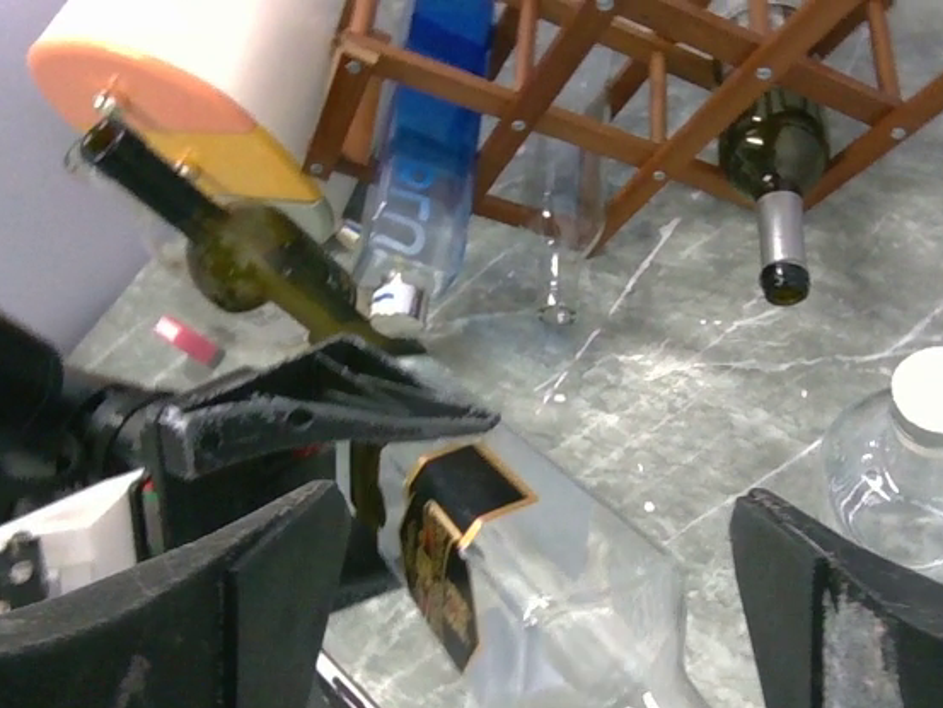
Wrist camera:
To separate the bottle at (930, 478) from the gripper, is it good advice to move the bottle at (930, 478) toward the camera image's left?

no

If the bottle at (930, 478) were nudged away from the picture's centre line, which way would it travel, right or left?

right

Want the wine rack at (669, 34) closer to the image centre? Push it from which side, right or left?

right

